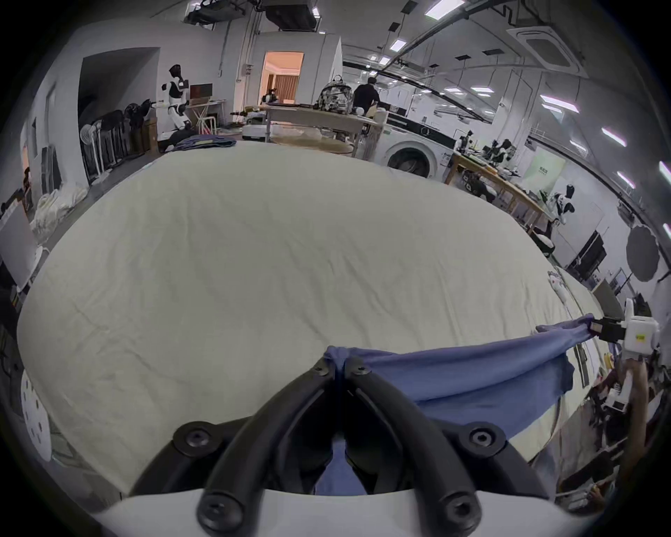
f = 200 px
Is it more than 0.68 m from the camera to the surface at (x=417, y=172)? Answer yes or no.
Yes.

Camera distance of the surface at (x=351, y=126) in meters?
1.26 m.

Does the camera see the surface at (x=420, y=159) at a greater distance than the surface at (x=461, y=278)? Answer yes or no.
Yes.

